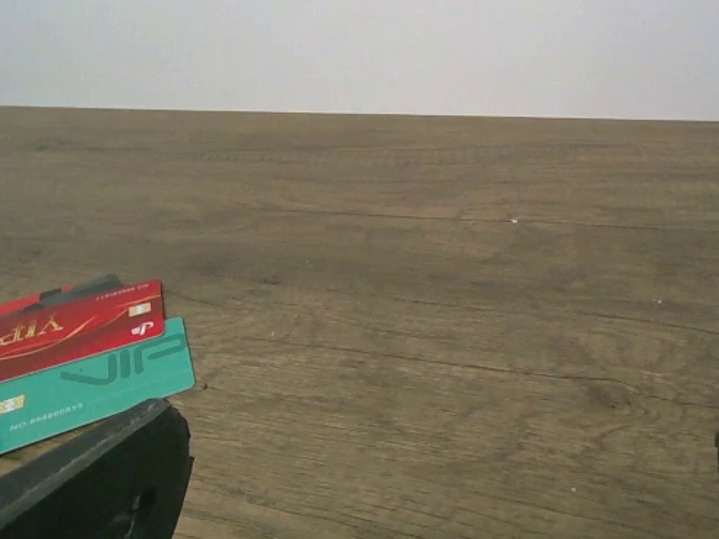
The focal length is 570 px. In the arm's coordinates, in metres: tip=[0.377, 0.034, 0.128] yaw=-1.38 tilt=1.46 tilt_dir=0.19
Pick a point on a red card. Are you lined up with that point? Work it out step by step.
Red card: pixel (41, 339)
Where the gripper would land, going straight down: below the image
Offset right in the image ~ -0.214 m
Offset up in the image ~ 0.151 m
Image right, in the arm's axes = (cos(yaw), sin(yaw)) = (cos(-1.38), sin(-1.38)) = (0.190, -0.982)
Image up, in the arm's axes = (-sin(yaw), cos(yaw)) = (0.982, 0.190)
Move = offset right * image right + offset up * image up = -0.214 * (0.190, -0.982) + 0.151 * (0.982, 0.190) = (0.108, 0.239) m
New position = tip + move = (0.377, 0.034) + (0.108, 0.239) = (0.485, 0.273) m
Distance to move = sqrt(0.108**2 + 0.239**2) = 0.262 m
Lined up (within 0.02 m)? 0.262 >= 0.02, so no
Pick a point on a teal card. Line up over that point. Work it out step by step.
Teal card: pixel (34, 406)
Where the gripper would land, going straight down: below the image
Offset right in the image ~ -0.190 m
Offset up in the image ~ 0.108 m
Image right, in the arm's axes = (cos(yaw), sin(yaw)) = (cos(-1.38), sin(-1.38)) = (0.190, -0.982)
Image up, in the arm's axes = (-sin(yaw), cos(yaw)) = (0.982, 0.190)
Move = offset right * image right + offset up * image up = -0.190 * (0.190, -0.982) + 0.108 * (0.982, 0.190) = (0.070, 0.207) m
New position = tip + move = (0.377, 0.034) + (0.070, 0.207) = (0.447, 0.241) m
Distance to move = sqrt(0.070**2 + 0.207**2) = 0.219 m
Lined up to begin with (within 0.02 m)? 0.219 >= 0.02, so no
